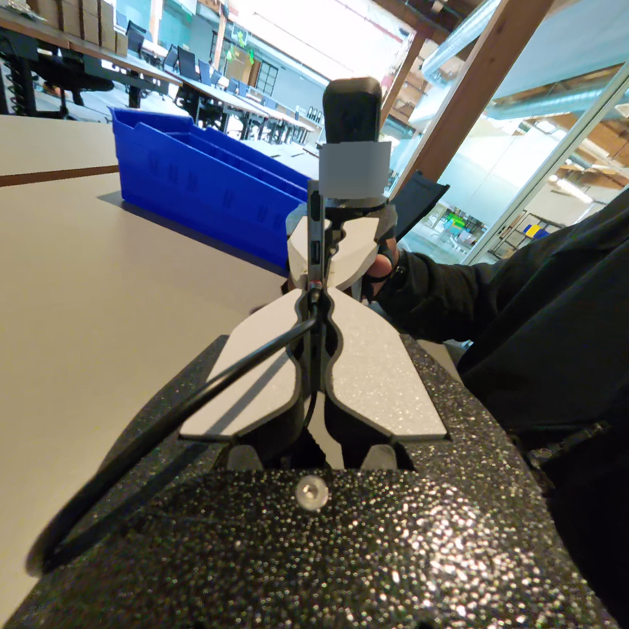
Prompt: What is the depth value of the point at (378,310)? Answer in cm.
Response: 42.3 cm

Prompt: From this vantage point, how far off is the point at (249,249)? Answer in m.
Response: 0.384 m

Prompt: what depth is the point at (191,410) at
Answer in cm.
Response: 6.7 cm

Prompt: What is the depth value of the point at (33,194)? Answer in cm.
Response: 28.3 cm

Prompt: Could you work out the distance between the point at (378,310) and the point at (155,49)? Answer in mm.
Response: 6126 mm

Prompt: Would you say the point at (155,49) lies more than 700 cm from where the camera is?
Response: No

